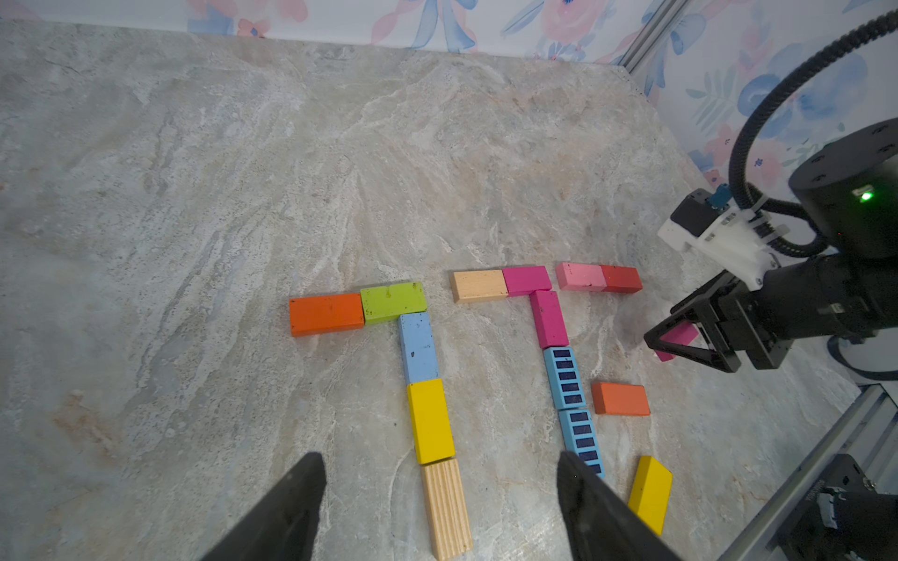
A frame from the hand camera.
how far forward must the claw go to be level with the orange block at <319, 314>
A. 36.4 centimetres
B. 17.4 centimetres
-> B
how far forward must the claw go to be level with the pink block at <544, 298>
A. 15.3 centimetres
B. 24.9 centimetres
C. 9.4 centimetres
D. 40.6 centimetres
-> B
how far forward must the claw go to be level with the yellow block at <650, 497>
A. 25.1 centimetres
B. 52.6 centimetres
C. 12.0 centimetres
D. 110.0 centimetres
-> C
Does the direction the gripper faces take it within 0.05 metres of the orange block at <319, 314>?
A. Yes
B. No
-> B
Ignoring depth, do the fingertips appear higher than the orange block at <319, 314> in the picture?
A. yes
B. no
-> B
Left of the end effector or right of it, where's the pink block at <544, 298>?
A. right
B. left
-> A
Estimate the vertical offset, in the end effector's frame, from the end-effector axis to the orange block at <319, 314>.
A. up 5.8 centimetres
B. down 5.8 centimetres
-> B
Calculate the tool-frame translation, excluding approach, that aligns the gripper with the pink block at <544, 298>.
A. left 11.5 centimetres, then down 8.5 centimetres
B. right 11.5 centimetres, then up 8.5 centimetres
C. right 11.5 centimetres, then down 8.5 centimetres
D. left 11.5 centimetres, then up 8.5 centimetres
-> C
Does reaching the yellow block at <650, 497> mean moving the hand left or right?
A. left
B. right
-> B
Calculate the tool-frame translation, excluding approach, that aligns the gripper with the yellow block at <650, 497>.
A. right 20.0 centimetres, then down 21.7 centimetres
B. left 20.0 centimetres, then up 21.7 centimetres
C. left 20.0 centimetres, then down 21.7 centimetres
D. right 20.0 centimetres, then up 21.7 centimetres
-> A
